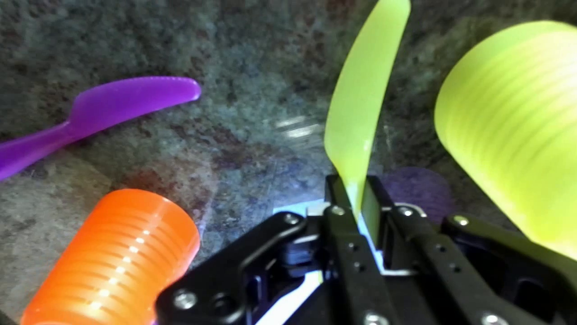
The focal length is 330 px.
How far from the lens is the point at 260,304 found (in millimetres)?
102

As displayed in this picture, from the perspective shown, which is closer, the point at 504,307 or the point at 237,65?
the point at 504,307

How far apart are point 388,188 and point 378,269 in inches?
4.61

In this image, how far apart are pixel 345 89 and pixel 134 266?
14.9 centimetres

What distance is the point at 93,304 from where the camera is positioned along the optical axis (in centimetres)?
16.4

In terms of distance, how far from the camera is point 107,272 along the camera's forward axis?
0.175 metres

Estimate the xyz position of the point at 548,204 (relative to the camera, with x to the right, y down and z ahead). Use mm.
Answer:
(78, 12, 101)

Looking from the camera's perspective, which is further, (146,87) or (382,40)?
(146,87)

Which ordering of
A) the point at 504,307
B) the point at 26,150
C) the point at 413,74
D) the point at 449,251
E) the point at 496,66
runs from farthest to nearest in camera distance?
the point at 26,150 → the point at 413,74 → the point at 496,66 → the point at 449,251 → the point at 504,307

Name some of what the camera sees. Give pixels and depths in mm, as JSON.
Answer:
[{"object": "upside-down orange cup", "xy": [116, 261], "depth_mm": 181}, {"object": "upside-down yellow-green cup", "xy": [519, 131], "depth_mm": 113}, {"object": "yellow-green plastic knife", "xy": [364, 99], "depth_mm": 146}, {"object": "purple knife", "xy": [121, 103], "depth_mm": 182}]

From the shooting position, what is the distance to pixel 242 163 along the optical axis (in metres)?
0.200

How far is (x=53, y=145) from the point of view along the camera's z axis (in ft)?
0.661

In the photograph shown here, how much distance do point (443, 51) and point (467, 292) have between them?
0.117 meters

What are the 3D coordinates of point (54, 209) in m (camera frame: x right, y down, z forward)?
(-0.169, 0.032, 0.237)

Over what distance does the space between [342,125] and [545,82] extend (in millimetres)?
75

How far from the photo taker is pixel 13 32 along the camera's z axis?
169 mm

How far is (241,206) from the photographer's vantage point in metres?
0.219

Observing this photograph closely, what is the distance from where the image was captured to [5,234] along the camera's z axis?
0.258 metres
